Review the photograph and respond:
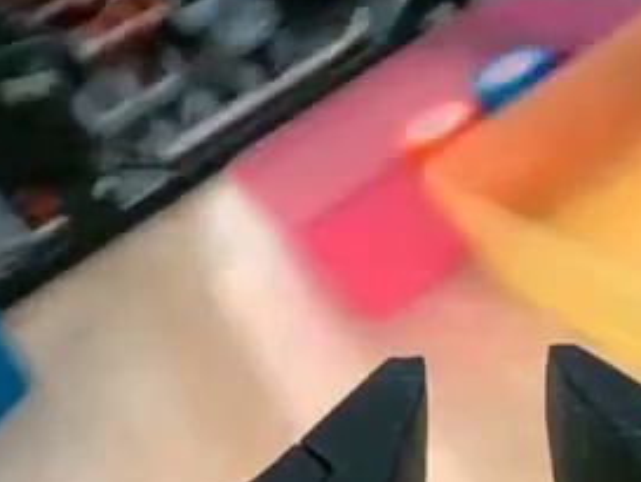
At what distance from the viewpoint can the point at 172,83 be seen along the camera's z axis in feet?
7.625

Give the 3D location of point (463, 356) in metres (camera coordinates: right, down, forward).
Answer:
(0.069, 0.055, 0.359)

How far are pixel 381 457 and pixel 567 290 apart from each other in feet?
0.851

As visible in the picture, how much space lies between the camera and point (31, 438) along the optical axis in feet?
1.679

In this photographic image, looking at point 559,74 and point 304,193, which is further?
point 304,193

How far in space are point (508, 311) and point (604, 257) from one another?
5.4cm

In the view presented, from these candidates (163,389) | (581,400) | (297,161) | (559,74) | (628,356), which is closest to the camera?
(581,400)

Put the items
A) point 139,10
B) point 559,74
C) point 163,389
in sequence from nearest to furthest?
point 559,74, point 163,389, point 139,10

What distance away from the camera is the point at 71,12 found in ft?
7.567

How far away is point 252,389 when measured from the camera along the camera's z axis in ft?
1.402

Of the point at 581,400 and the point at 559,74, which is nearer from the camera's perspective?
the point at 581,400

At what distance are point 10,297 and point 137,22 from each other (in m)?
1.665

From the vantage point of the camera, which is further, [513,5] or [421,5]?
[421,5]

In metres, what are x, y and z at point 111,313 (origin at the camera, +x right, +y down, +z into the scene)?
(-0.160, 0.057, 0.614)

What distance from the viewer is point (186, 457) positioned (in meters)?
0.407

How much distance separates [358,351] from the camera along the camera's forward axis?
405 millimetres

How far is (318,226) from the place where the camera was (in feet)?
1.811

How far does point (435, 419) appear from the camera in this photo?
0.333 metres

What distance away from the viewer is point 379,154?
575mm

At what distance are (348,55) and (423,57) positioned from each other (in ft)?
0.883

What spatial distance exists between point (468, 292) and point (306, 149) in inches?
8.06

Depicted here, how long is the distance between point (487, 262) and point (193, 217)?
0.374 meters

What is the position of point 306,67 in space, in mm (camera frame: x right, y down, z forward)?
(-13, -194, 861)
